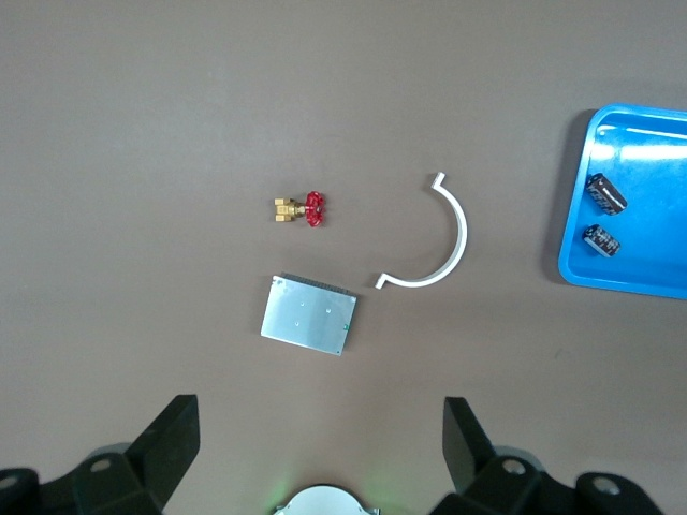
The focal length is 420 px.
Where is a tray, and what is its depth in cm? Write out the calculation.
Location: (636, 144)
Endpoints: (621, 290), (644, 108)
Span in pixels = √((644 − 621)² + (290 − 108)²) = 183 px
Actual span ≈ 26.2 cm
Distance = focal length × actual span ÷ span in pixels = 420 × 26.2 ÷ 183 = 60.1 cm
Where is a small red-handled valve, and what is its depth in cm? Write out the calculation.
Location: (290, 209)
Endpoints: (275, 209), (324, 209)
Span in pixels = 324 − 275 = 49 px
Actual span ≈ 7.5 cm
Distance = focal length × actual span ÷ span in pixels = 420 × 7.5 ÷ 49 = 64.3 cm
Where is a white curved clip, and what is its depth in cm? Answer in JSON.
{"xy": [415, 283], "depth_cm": 63.9}
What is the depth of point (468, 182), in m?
0.63
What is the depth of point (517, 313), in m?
0.67
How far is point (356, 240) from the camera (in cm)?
65.2
